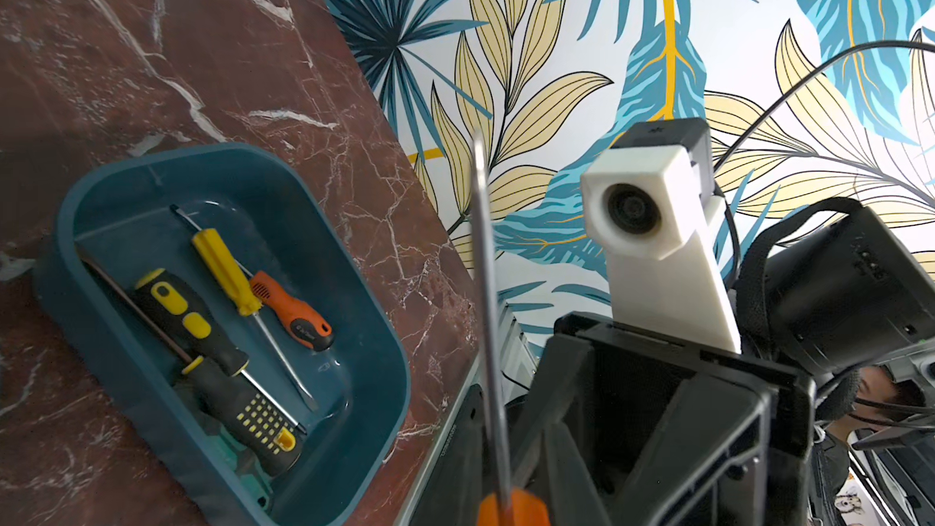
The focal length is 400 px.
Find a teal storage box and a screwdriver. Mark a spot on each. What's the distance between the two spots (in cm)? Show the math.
Teal storage box: at (232, 184), depth ≈ 32.0 cm
Screwdriver: at (307, 327), depth ≈ 33.5 cm
Gap across the image ≈ 12.4 cm
Depth gap = 33.5 − 32.0 = 1.5 cm
Distance = √(gap across the image² + depth gap²) = √(12.4² + 1.5²) = 12.5 cm
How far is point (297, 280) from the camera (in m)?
0.36
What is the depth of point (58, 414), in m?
0.21
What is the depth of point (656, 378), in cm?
14.6
